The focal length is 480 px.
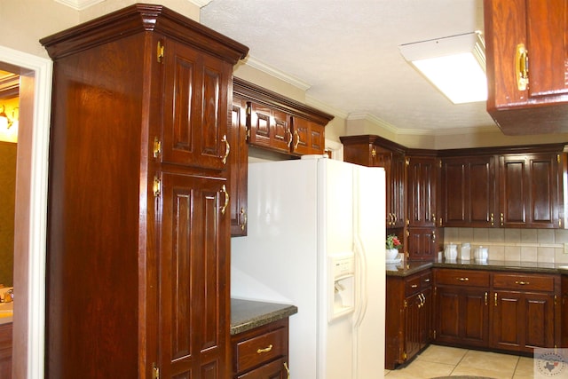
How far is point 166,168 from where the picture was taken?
1960mm

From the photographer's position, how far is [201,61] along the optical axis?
2.14 metres

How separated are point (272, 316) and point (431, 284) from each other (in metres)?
3.18

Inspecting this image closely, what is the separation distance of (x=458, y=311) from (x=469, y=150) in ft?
6.18

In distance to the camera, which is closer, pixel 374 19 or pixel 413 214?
pixel 374 19

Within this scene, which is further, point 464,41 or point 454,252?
point 454,252

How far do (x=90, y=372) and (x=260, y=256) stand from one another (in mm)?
1316

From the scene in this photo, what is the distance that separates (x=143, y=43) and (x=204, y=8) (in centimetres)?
78

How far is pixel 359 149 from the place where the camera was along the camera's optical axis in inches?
191

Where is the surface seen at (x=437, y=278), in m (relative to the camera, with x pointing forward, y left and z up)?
(5.39, -1.73, -1.00)

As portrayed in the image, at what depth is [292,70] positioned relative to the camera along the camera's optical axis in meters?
3.65

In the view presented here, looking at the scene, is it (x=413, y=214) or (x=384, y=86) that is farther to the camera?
(x=413, y=214)

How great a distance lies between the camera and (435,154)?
230 inches

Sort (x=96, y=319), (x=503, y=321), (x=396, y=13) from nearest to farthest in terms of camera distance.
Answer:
(x=96, y=319) < (x=396, y=13) < (x=503, y=321)

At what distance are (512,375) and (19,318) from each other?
423 cm

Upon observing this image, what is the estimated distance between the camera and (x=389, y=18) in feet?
8.73

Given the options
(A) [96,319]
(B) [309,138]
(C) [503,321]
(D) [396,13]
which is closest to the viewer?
(A) [96,319]

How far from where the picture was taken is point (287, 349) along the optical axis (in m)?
2.93

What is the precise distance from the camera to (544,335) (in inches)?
193

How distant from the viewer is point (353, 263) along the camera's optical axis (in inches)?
128

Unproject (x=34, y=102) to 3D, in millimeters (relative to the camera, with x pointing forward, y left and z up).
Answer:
(2195, 1149, 400)

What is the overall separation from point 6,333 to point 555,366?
436 cm

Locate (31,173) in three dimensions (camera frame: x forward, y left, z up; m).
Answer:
(2.18, 1.15, 0.07)
